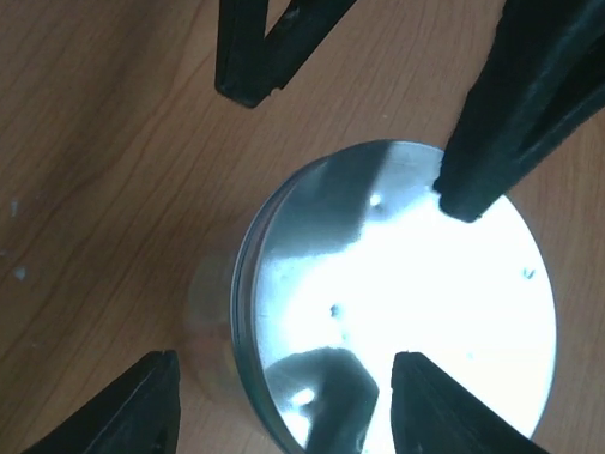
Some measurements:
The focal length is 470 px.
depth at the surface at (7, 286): 6.4 inches
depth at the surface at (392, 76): 9.9 inches
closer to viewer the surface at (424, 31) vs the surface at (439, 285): the surface at (439, 285)
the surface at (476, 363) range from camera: 4.5 inches
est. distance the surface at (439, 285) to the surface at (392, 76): 6.6 inches
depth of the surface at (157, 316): 7.2 inches
